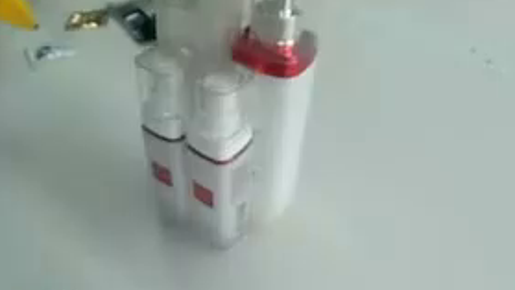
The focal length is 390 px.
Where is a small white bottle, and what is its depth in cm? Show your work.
Location: (218, 145)
Endpoints: (185, 158), (248, 158)
Size in pixels = 248 - 185 = 63 px
Physical size ≈ 3.3 cm
Distance = focal length · physical size / size in pixels = 390 · 3.3 / 63 = 20.4 cm
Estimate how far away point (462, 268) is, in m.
0.25
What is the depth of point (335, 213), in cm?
27.6
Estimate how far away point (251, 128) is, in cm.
20.0
